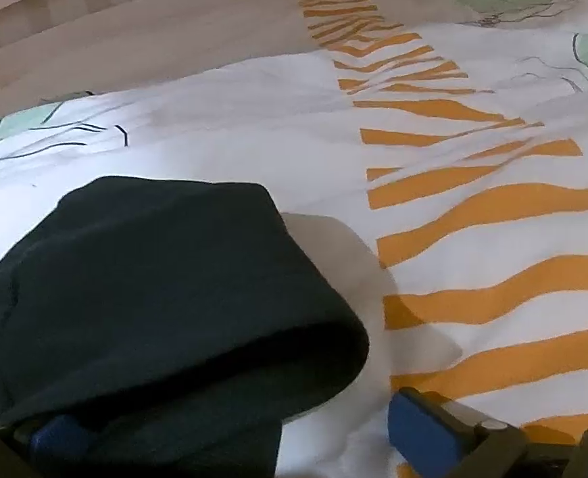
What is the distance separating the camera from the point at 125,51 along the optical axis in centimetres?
60.7

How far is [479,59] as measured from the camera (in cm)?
37.2

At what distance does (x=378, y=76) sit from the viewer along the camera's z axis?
0.372 metres

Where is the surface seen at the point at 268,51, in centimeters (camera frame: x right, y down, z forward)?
(-2.3, -19.5, 49.9)

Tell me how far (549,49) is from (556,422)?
366 millimetres

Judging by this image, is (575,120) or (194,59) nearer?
(575,120)

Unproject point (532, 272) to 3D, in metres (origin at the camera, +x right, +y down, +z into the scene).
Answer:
(0.081, 0.010, 0.156)

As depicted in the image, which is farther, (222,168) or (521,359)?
(222,168)

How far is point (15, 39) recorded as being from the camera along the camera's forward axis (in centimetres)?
76.2

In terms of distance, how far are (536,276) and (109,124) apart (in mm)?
328

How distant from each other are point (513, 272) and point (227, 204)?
0.097 meters

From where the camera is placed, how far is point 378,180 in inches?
8.81

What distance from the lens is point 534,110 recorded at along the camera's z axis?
26.7 cm

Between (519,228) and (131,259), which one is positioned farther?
(519,228)

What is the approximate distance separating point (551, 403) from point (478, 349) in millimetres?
28

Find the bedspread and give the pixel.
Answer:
[211,122]

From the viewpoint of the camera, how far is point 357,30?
0.506m

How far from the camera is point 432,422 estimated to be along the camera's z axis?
0.322ft
